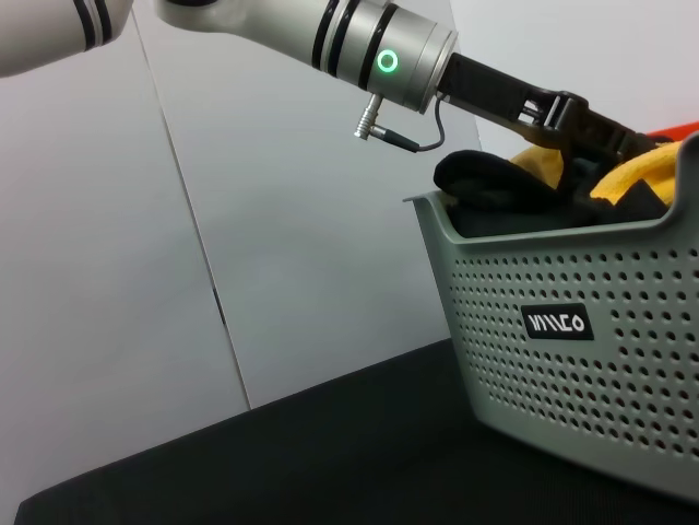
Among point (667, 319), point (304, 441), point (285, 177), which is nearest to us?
point (667, 319)

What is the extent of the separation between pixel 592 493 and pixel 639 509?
0.034 metres

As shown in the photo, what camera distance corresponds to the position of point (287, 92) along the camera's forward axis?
76.3 cm

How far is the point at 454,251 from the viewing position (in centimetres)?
48.1

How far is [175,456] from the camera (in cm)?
66.8

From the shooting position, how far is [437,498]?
445 mm

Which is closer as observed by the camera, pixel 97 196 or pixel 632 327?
pixel 632 327

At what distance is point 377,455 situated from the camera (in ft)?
1.781

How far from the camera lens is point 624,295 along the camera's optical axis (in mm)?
350

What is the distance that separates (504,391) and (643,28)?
38.0cm

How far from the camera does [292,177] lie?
765mm

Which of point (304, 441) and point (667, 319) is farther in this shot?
point (304, 441)

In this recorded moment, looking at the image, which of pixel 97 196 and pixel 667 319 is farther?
pixel 97 196

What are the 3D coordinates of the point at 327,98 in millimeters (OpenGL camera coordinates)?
(-35, 195, -781)

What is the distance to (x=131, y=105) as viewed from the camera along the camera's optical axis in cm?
69.7

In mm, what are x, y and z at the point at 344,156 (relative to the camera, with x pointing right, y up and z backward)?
(-15, 128, -790)

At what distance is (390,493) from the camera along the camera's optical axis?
468 millimetres

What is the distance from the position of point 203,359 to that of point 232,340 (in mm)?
37

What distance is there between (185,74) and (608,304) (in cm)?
53.0

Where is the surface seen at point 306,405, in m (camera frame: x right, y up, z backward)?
(-0.055, -0.155, -0.727)

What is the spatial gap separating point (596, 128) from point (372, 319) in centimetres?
42.9

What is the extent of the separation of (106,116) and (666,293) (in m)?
0.572

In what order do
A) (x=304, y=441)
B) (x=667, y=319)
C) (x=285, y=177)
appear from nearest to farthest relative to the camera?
1. (x=667, y=319)
2. (x=304, y=441)
3. (x=285, y=177)
